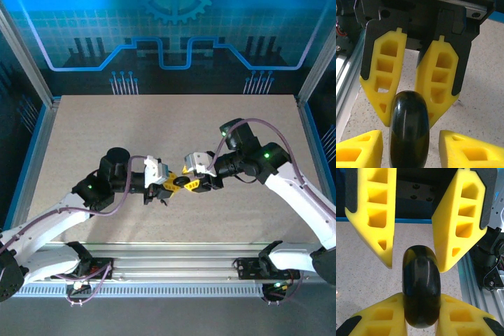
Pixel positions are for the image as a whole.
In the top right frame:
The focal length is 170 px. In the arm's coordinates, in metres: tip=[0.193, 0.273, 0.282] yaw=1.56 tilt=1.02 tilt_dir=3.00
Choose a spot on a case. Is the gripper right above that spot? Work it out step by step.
Case: at (409, 132)
Where the gripper would land: (411, 138)
Offset right in the picture ≈ -0.004 m
Offset up in the picture ≈ 0.000 m
Picture right, in the arm's axes = (cos(yaw), sin(yaw)) = (cos(1.56), sin(1.56)) = (0.011, 1.000)
Picture up, in the arm's axes = (-sin(yaw), cos(yaw)) = (-1.000, 0.011)
Move = offset right × picture right + offset up × picture up = -0.004 × (0.011, 1.000) + 0.000 × (-1.000, 0.011) = (0.000, -0.004) m
Target = tip + move = (0.193, 0.273) + (0.000, -0.004) = (0.193, 0.269) m
Length of the move = √(0.000² + (-0.004)²) = 0.004 m
Lined up (within 0.02 m)? 0.004 < 0.02, so yes
